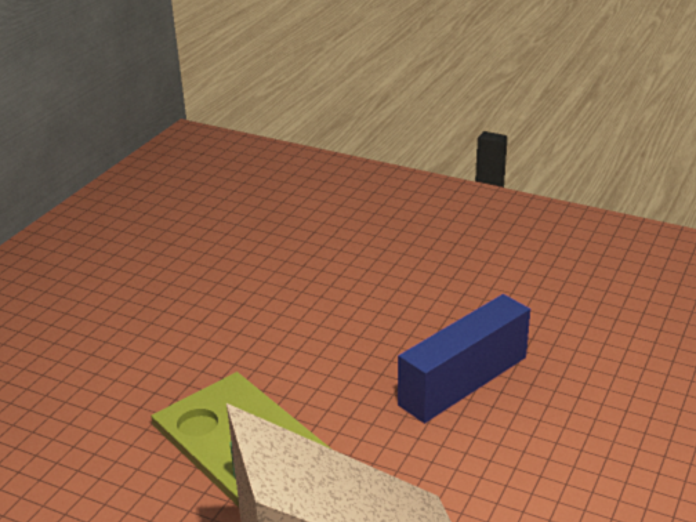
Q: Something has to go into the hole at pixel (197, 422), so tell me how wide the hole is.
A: 1.4 in.
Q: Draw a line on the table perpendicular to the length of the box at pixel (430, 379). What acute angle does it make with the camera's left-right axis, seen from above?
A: 49 deg.
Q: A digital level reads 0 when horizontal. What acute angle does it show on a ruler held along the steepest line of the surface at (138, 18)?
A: 90 deg.
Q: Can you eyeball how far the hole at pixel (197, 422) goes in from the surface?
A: 0.3 in.
